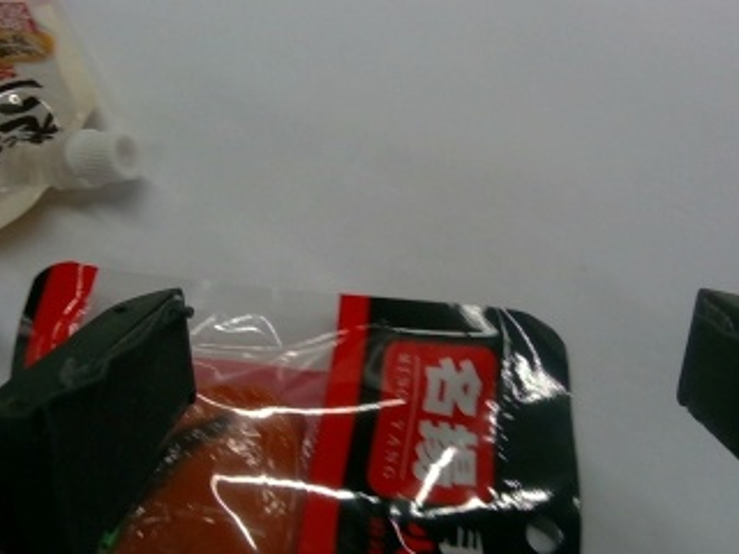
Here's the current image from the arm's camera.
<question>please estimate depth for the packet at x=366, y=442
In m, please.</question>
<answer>0.13 m</answer>
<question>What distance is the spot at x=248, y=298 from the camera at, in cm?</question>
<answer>17 cm</answer>
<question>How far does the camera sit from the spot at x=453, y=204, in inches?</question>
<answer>7 in</answer>
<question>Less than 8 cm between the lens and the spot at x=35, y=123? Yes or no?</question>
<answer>no</answer>
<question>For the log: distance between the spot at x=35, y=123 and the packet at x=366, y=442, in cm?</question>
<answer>18 cm</answer>
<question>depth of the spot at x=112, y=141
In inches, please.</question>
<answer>7 in</answer>
